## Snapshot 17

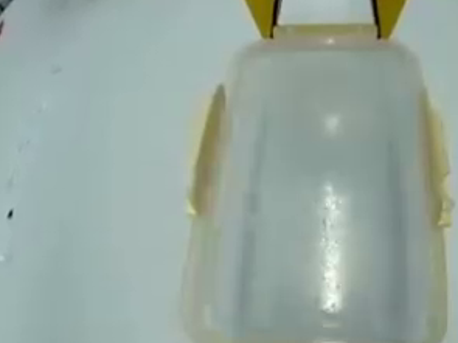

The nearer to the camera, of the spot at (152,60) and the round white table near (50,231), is the round white table near (50,231).
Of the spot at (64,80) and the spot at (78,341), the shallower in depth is the spot at (78,341).
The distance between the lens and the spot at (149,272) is 24.0 centimetres.
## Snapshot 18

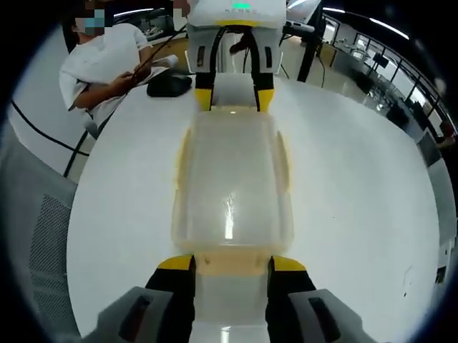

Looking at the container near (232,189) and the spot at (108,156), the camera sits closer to the container near (232,189).
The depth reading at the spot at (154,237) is 12.6 centimetres.
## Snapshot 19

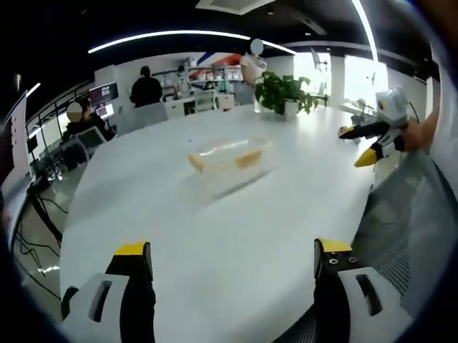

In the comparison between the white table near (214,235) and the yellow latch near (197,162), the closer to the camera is the white table.
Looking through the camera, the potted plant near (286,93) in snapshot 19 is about 69.5 centimetres away.
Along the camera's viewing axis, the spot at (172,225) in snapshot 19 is 23.8 centimetres out.
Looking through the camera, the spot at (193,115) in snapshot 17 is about 29.5 centimetres away.
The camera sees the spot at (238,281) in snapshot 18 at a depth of 10.7 centimetres.
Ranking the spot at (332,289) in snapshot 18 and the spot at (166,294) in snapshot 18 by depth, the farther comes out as the spot at (332,289) in snapshot 18.
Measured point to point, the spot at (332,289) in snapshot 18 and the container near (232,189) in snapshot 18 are 15.2 centimetres apart.
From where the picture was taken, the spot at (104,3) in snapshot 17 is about 48.5 centimetres away.
